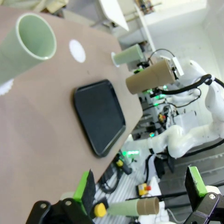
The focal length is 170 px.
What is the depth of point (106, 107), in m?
0.719
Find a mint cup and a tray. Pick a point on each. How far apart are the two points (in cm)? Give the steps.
Mint cup: pixel (21, 49), depth: about 19.5 cm
Tray: pixel (99, 116), depth: about 65.2 cm
Offset in the image plane: about 11.0 cm
Depth offset = 65.2 - 19.5 = 45.7 cm
Straight-line distance = sqrt(offset in the image plane^2 + depth offset^2) = sqrt(11.0^2 + 45.7^2) = 47.0 cm
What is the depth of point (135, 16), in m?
3.421
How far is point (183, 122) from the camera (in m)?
2.588
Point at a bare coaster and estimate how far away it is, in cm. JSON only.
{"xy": [77, 50], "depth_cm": 61.7}
